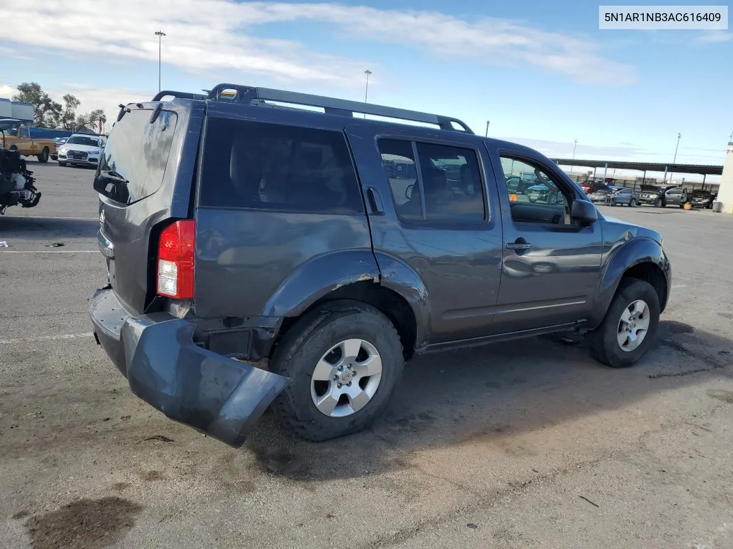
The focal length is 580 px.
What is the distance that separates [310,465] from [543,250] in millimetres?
2395

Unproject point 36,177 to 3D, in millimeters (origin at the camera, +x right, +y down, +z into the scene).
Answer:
(-11489, -3384, 20156)

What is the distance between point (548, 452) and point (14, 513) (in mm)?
2914

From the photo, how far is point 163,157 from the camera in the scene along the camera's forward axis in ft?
10.2

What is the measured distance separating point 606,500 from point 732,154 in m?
49.4

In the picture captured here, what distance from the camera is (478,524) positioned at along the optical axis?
282 cm

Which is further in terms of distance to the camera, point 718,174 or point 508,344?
point 718,174

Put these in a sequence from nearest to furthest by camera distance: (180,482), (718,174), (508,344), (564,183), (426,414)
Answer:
(180,482), (426,414), (564,183), (508,344), (718,174)

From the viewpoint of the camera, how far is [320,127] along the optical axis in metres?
3.46

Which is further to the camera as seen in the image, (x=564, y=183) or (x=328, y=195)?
(x=564, y=183)

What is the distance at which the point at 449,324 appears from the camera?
4.04 m

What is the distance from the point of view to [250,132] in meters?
3.18

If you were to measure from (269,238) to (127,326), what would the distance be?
0.86 m

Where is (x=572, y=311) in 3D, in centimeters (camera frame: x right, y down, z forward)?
(172, 31, 483)

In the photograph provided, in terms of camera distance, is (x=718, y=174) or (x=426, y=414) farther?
(x=718, y=174)

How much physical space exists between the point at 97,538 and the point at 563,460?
8.43 feet

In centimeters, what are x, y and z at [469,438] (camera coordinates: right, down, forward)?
(66, 106, 372)

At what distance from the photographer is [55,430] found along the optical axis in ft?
11.2

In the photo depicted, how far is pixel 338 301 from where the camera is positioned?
353 centimetres

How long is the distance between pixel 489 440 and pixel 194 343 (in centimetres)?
197

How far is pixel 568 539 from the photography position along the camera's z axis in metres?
2.74

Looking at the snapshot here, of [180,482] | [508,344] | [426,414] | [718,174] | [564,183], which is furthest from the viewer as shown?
[718,174]

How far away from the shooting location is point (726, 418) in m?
4.32
